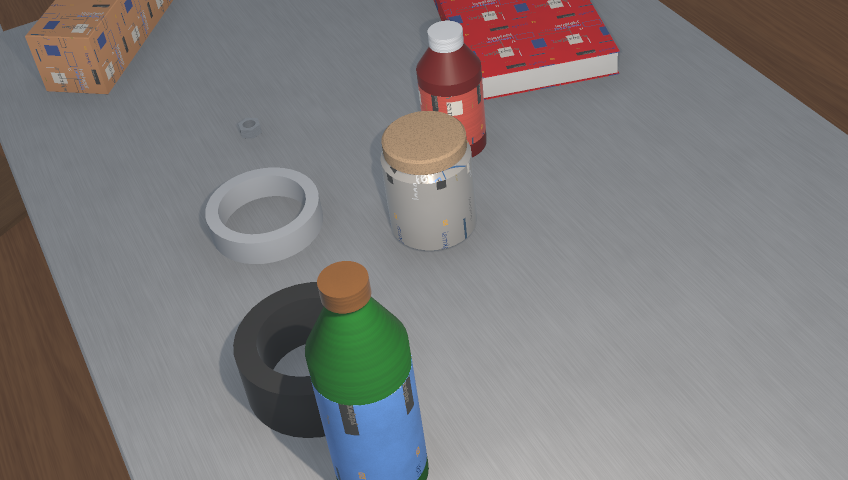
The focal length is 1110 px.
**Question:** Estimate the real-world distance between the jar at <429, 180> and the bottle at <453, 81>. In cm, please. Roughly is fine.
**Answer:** roughly 12 centimetres

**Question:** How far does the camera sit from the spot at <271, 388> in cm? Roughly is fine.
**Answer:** Close to 77 centimetres.

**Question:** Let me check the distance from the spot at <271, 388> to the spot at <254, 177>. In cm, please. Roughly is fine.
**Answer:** That's roughly 27 centimetres.

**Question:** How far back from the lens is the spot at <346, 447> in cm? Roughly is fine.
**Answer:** Looks like 70 centimetres.

